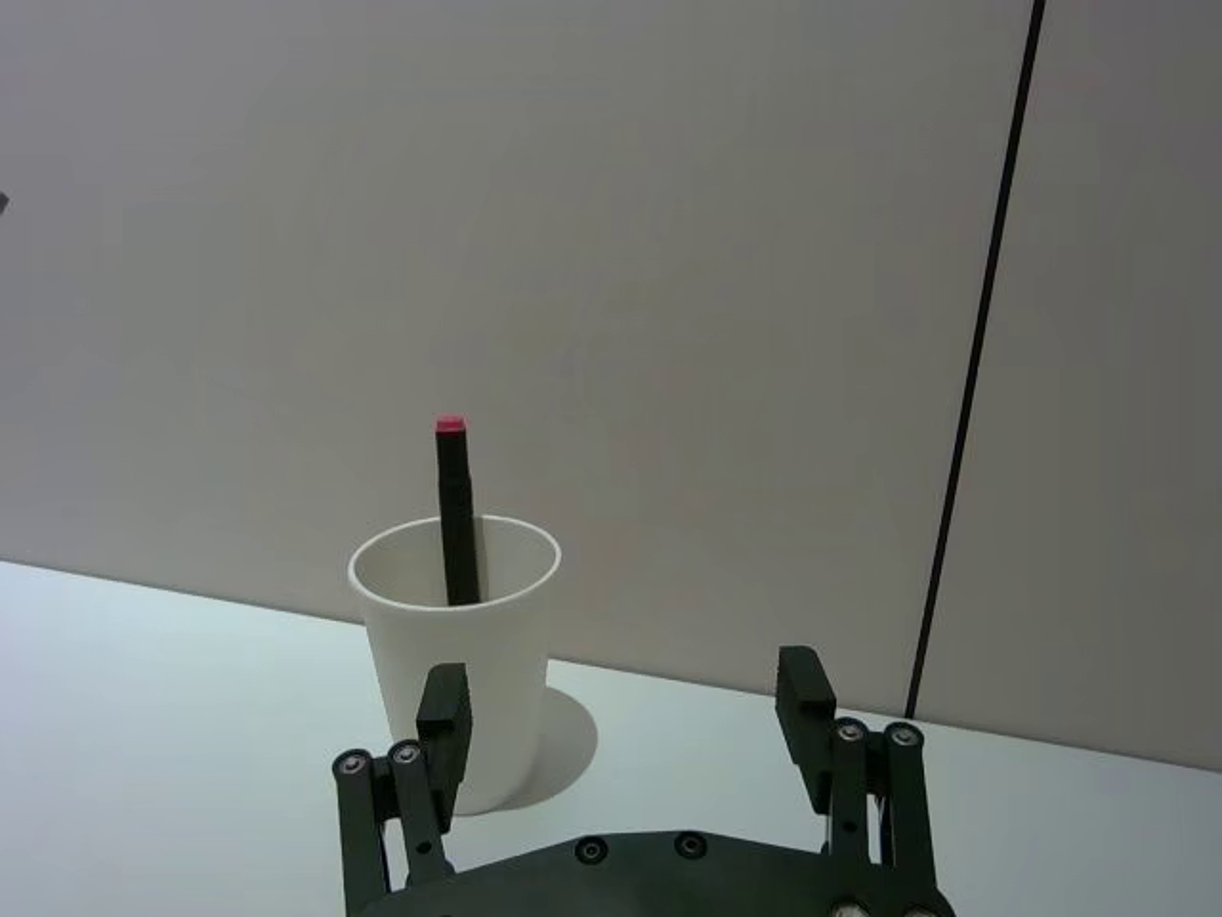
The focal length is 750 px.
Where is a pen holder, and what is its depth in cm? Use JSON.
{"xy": [396, 572], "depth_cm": 34.4}
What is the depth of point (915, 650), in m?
0.39
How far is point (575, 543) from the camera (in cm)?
41.7
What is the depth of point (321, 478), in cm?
45.0
